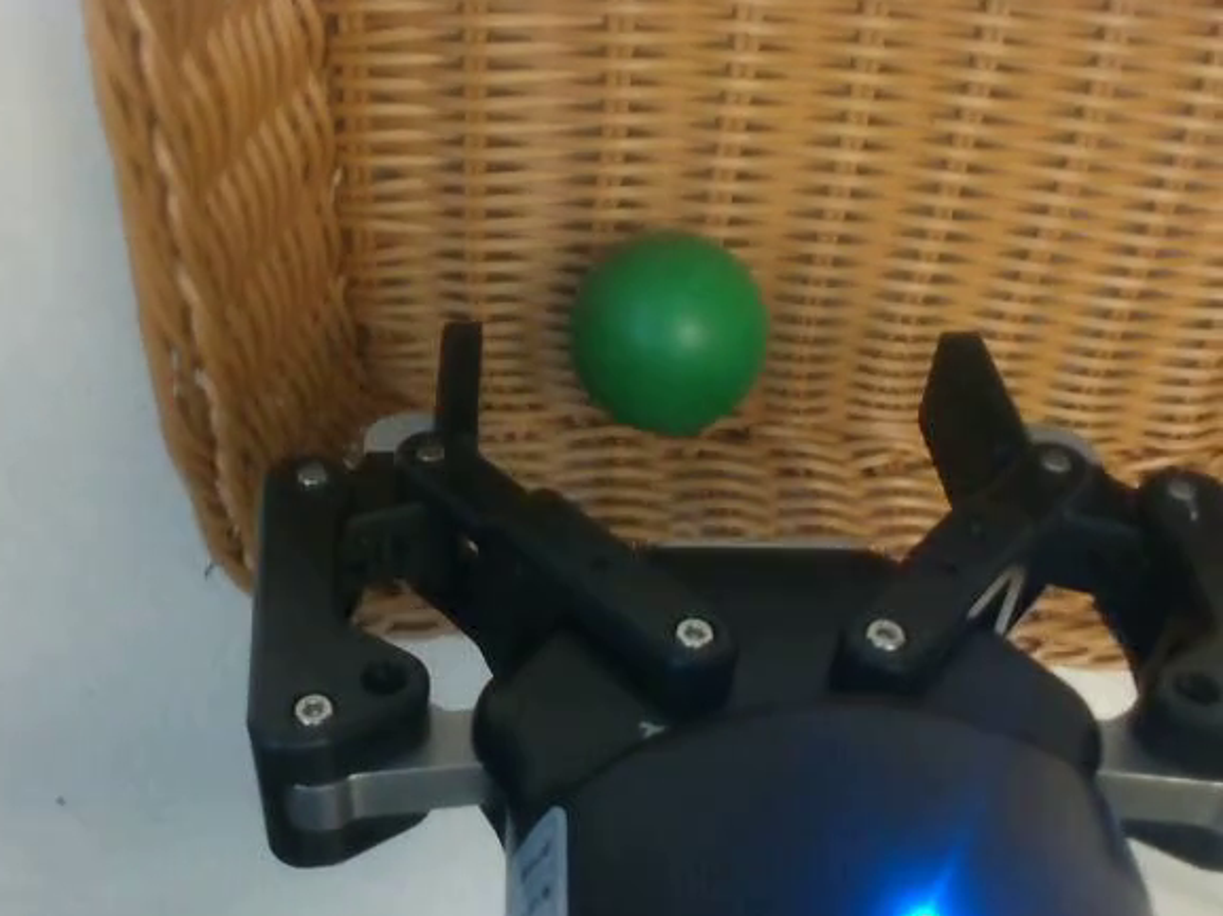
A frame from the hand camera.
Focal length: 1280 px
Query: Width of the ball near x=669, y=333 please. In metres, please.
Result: 0.043 m.
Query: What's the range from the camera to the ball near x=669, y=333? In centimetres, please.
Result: 27.1 cm.
